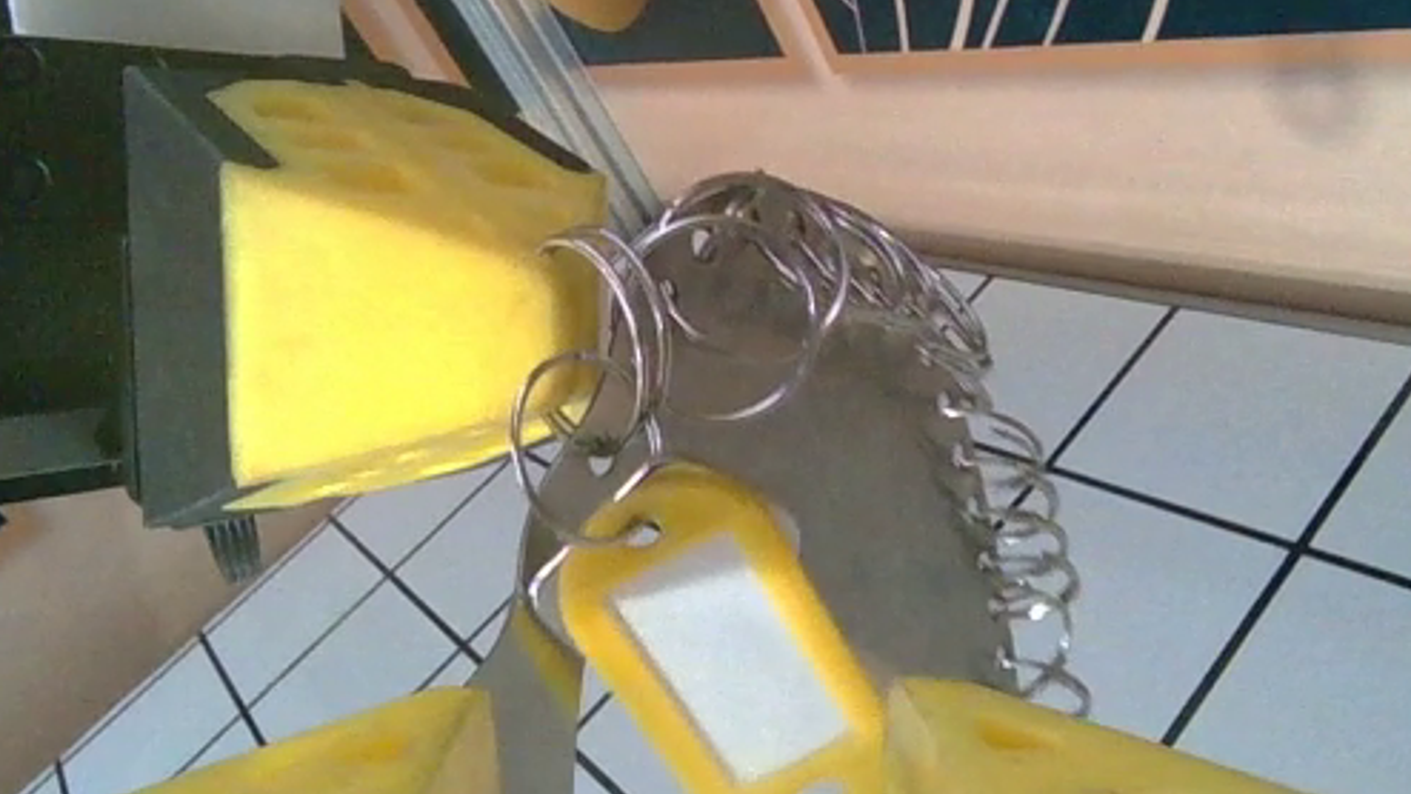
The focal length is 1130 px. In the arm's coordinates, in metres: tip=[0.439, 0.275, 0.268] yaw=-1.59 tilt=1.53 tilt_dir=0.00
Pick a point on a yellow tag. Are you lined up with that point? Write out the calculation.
Yellow tag: pixel (706, 629)
Going straight down, the gripper lands: below the image
Gap right in the image ≈ 0.001 m
Gap up in the image ≈ 0.016 m
Image right, in the arm's axes = (cos(yaw), sin(yaw)) = (cos(-1.59), sin(-1.59)) = (-0.019, -1.000)
Image up, in the arm's axes = (-sin(yaw), cos(yaw)) = (1.000, -0.019)
Move = gap right × image right + gap up × image up = 0.001 × (-0.019, -1.000) + 0.016 × (1.000, -0.019) = (0.016, -0.001) m
Target = tip + move = (0.439, 0.275) + (0.016, -0.001) = (0.455, 0.274) m
Length of the move = √(0.016² + (-0.001)²) = 0.016 m
Lined up (within 0.02 m)? 0.016 < 0.02, so yes
